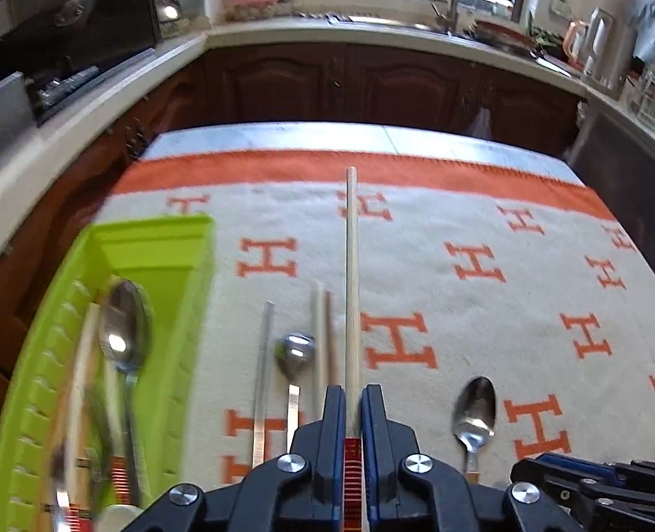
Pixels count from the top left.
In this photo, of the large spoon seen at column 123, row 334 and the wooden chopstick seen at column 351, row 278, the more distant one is the large spoon.
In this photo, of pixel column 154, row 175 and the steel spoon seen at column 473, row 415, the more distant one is pixel column 154, row 175.
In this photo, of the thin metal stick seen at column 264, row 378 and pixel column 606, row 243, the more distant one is pixel column 606, row 243.
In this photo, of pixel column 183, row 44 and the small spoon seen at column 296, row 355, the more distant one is pixel column 183, row 44.
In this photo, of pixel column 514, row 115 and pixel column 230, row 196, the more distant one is pixel column 514, row 115.
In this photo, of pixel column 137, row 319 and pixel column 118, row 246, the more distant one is pixel column 118, row 246.
